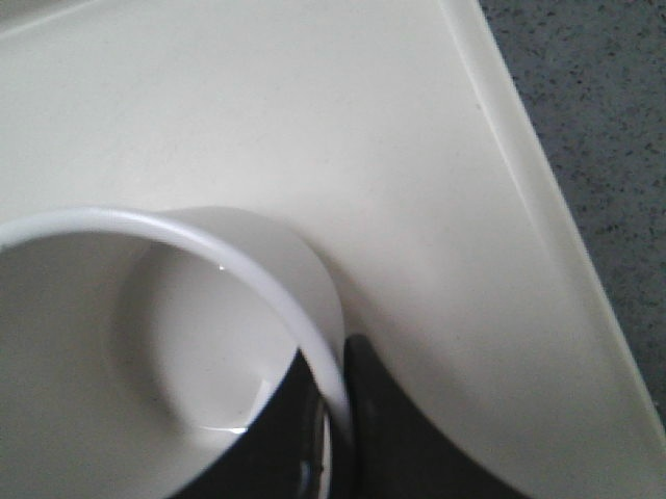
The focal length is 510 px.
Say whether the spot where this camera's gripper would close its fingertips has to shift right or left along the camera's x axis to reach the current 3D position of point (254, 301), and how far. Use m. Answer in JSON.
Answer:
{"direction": "left", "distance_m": 0.028}

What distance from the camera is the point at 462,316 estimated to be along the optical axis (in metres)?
0.187

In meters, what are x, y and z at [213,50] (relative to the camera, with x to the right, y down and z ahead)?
(-0.045, -0.073, 0.201)

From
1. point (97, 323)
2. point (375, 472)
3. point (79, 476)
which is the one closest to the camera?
point (375, 472)

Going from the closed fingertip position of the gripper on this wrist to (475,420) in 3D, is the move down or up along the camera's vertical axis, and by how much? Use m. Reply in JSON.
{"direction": "down", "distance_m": 0.033}

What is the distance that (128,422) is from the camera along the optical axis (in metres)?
0.156

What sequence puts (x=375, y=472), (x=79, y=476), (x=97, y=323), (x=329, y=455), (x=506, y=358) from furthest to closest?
(x=506, y=358)
(x=97, y=323)
(x=79, y=476)
(x=329, y=455)
(x=375, y=472)

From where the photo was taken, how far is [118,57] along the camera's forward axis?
0.202 m

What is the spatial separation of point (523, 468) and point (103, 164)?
0.190 metres

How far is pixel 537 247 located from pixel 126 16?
0.182 m

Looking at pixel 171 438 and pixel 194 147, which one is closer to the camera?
pixel 171 438

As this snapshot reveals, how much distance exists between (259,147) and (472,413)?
0.125m

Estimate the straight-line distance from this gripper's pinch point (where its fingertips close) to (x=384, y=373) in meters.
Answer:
0.023

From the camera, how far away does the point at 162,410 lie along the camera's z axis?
0.168 meters

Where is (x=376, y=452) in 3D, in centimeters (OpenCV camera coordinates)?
(0.7, 3.1, 7.3)

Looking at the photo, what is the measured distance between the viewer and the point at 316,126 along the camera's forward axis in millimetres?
197

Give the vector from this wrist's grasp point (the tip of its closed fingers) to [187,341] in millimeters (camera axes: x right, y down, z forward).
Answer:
(-50, 3, 55)

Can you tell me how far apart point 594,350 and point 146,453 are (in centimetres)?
15.3

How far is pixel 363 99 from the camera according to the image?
197mm

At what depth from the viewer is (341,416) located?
0.301ft

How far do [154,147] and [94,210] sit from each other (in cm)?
11.6

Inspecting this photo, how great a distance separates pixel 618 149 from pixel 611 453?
110mm

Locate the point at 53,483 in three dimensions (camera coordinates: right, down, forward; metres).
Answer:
(-0.068, 0.060, 0.126)

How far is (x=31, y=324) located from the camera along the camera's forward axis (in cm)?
13.1

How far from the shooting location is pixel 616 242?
0.191 meters

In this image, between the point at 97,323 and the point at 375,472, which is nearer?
the point at 375,472
